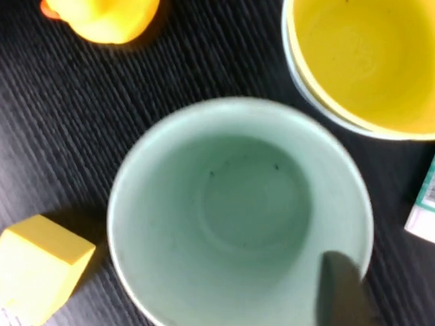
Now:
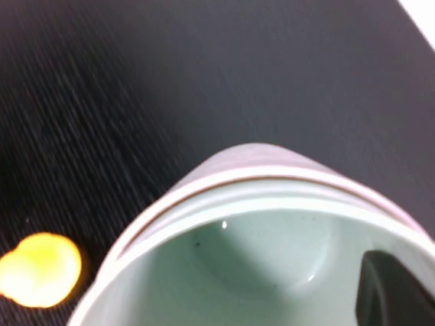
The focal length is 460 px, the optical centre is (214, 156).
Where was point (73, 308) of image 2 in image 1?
[153, 50]
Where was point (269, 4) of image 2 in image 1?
out of view
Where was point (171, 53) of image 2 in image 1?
out of view
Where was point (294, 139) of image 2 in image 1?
out of view
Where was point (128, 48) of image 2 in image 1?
out of view
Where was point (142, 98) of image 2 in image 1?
out of view
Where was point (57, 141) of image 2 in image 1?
out of view
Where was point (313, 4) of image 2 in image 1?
out of view
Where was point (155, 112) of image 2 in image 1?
out of view
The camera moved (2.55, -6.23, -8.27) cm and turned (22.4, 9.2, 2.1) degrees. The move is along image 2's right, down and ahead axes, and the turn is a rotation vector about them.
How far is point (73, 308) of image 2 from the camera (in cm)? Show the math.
Same point in image 1: (153, 50)
Lens distortion: small
Without the rotation = (153, 50) rotated by (-22.4, -9.2, -2.1) degrees = (75, 236)
Shift in y = 236 - 308 = -72 px
Pixels from centre = 236 - 156 = 80 px
Depth = (focal length * move down - pixels from centre * move ahead) / shift = (460 * (-6.23) - 80 * (-8.27)) / (-72) = (-2865.8 - (-661.6)) / (-72) = -2204.2 / (-72) = 30.6 cm
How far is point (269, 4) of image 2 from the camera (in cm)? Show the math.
Same point in image 1: out of view, so can't triangulate
Depth: about 41.4 cm
